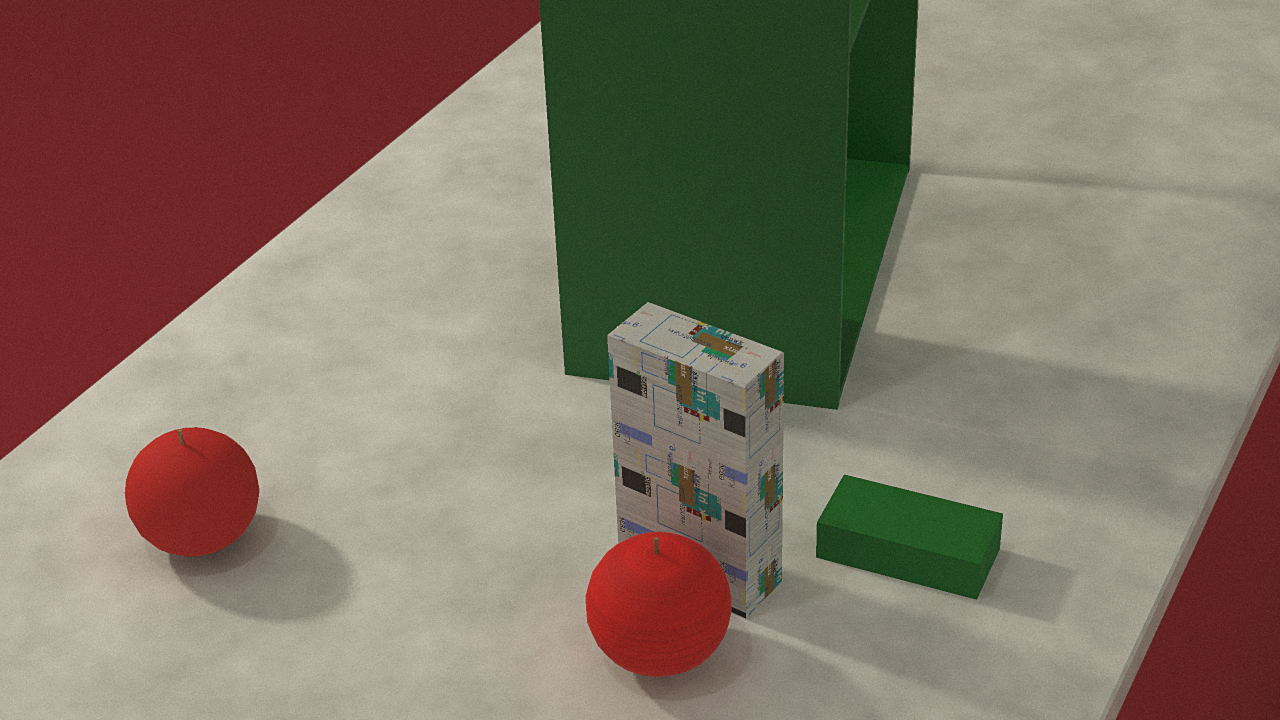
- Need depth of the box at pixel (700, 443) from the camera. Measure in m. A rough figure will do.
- 1.1 meters
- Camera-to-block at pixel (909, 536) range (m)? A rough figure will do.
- 1.1 meters
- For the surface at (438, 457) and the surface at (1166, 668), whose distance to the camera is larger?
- the surface at (1166, 668)
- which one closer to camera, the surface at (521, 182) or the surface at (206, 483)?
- the surface at (206, 483)
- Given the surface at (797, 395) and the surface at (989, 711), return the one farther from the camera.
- the surface at (797, 395)
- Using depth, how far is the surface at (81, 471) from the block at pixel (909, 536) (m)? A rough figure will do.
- 0.5 meters
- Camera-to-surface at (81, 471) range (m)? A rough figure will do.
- 1.3 meters
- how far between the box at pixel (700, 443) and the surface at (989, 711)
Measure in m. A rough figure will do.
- 0.2 meters
